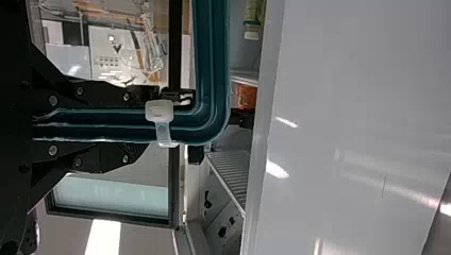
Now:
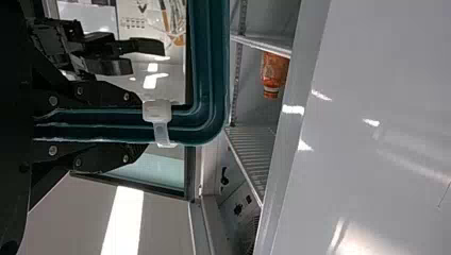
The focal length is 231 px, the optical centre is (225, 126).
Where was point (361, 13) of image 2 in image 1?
[300, 54]
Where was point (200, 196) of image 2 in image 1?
[184, 222]
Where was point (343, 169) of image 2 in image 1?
[304, 166]
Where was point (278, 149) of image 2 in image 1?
[254, 154]
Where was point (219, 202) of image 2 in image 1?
[203, 227]
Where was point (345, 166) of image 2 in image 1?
[305, 164]
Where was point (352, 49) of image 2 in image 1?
[298, 77]
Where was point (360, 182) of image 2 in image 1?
[318, 177]
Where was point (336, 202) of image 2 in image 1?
[303, 195]
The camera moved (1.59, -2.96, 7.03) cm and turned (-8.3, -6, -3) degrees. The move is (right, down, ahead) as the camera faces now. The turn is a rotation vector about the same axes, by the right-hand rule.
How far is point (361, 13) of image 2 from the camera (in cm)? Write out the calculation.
Match in image 1: (300, 54)
Lens distortion: small
With the camera's turn undone = (300, 54) rotated by (8.3, 6, 3) degrees = (338, 16)
Disparity in x = 338 - 361 = -23 px
Pixels from centre = 338 - 225 = 113 px
Depth = (focal length * move right - pixels from centre * move ahead) / disparity = (231 * 1.59 - 113 * 7.03) / (-23) = (367.29 - 794.39) / (-23) = -427.1 / (-23) = 18.6 cm
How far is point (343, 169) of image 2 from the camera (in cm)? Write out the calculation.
Match in image 1: (304, 166)
Lens distortion: small
With the camera's turn undone = (304, 166) rotated by (8.3, 6, 3) degrees = (329, 138)
Disparity in y = 138 - 169 = -31 px
Pixels from centre = 138 - 126 = 12 px
Depth = (focal length * move down - pixels from centre * move ahead) / disparity = (231 * (-2.96) - 12 * 7.03) / (-31) = (-683.76 - 84.36) / (-31) = -768.12 / (-31) = 24.8 cm
